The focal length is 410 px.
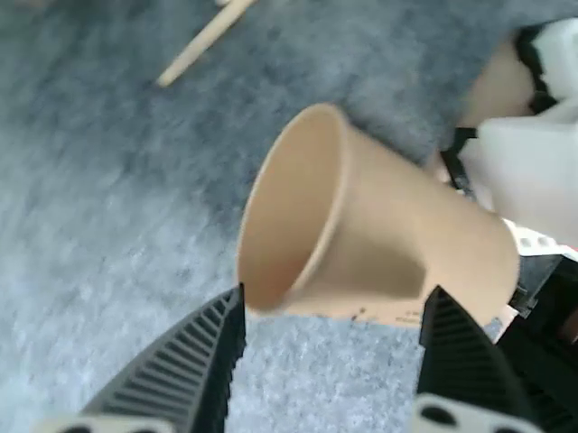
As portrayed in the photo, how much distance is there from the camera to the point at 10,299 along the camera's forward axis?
0.184m

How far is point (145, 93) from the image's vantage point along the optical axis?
16.2cm

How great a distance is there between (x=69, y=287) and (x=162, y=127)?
0.086 metres

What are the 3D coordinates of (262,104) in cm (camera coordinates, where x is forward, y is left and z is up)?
(17.0, 1.1, 4.8)

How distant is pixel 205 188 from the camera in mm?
180

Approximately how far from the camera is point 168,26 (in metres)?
0.155

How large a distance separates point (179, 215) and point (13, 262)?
75 mm

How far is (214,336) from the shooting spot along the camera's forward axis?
9.8cm

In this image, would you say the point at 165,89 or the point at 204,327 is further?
the point at 165,89

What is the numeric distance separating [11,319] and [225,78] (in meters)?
0.147

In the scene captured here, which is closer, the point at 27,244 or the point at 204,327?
the point at 204,327

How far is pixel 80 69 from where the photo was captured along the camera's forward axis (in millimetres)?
155

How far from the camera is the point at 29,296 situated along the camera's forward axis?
0.608 ft

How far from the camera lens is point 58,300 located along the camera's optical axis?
0.188 m

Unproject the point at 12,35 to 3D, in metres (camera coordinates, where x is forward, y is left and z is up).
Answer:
(0.148, 0.101, 0.067)
